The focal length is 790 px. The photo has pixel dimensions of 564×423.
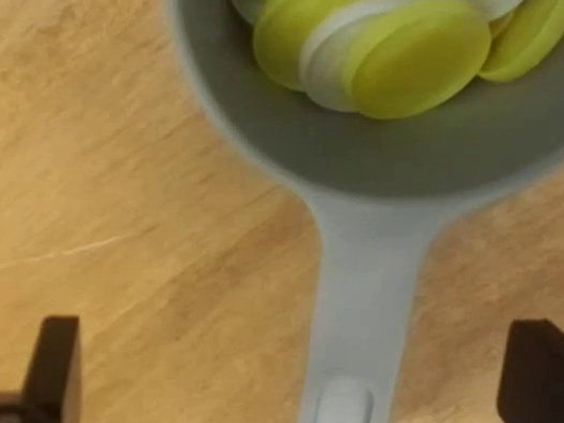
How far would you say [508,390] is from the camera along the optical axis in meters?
0.168

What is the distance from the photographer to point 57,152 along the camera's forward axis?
208 millimetres

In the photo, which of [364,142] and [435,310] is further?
[435,310]

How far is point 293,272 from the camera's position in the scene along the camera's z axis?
0.221 meters

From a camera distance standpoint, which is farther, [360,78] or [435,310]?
[435,310]

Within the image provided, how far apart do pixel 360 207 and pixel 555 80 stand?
0.046 metres

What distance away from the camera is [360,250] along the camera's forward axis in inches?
6.13

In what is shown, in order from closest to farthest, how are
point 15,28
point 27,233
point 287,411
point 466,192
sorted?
1. point 466,192
2. point 15,28
3. point 27,233
4. point 287,411

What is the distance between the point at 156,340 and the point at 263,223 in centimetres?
4.9

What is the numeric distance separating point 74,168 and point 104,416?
0.081 meters

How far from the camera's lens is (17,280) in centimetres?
22.2

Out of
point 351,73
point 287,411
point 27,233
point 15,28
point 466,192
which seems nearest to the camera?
point 466,192

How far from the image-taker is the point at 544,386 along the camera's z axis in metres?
0.154

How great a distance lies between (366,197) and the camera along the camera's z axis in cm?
15.2

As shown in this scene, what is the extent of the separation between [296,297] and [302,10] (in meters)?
0.086

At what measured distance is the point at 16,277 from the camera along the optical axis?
0.726ft

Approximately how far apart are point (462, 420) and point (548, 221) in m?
0.063

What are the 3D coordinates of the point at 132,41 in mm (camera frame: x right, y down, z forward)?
(-37, -43, 197)

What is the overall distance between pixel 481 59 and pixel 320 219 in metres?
0.051

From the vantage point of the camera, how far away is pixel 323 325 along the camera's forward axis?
0.534 feet

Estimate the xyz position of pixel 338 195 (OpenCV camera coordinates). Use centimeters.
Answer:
(1.0, -0.3, 15.1)

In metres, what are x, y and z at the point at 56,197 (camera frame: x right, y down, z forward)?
(-0.062, -0.004, 0.212)

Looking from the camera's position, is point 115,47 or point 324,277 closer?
point 324,277
